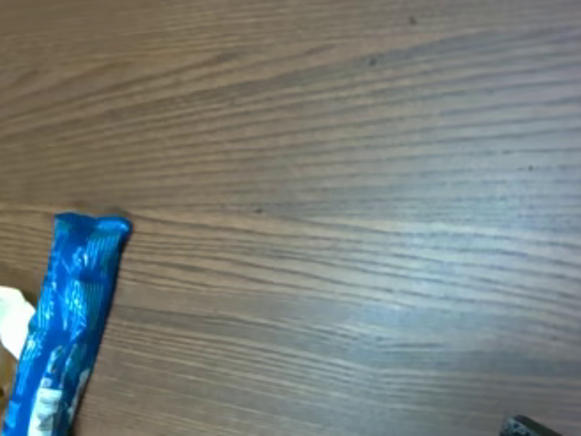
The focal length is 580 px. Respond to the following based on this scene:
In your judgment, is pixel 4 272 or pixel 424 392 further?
pixel 4 272

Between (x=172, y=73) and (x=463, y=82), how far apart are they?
0.684ft

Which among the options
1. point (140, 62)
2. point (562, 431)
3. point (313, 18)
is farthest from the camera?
point (140, 62)

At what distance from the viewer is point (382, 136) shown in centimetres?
38.3

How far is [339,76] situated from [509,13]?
0.351ft

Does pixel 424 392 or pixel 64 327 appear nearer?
pixel 424 392

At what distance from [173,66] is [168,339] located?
0.682 ft

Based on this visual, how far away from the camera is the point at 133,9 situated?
0.46m

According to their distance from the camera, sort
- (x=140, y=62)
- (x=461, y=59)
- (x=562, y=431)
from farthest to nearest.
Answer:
(x=140, y=62) > (x=461, y=59) > (x=562, y=431)

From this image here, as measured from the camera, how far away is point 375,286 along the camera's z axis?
1.216 feet

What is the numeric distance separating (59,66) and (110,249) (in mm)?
178

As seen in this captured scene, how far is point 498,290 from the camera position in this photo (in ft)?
1.15

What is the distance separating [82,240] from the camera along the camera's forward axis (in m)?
0.41

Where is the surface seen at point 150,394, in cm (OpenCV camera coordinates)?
(-10.2, 12.8, 40.3)

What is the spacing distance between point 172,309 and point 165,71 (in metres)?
0.18

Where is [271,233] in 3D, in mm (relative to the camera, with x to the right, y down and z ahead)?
(-15, 11, 395)

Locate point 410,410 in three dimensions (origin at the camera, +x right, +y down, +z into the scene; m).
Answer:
(0.071, 0.116, 0.354)

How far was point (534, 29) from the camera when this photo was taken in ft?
1.21

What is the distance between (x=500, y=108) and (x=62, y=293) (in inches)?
12.39

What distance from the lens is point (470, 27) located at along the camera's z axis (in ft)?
1.24

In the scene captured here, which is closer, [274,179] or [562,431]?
[562,431]

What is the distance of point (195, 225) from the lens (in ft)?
1.35

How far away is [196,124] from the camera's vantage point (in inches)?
16.68
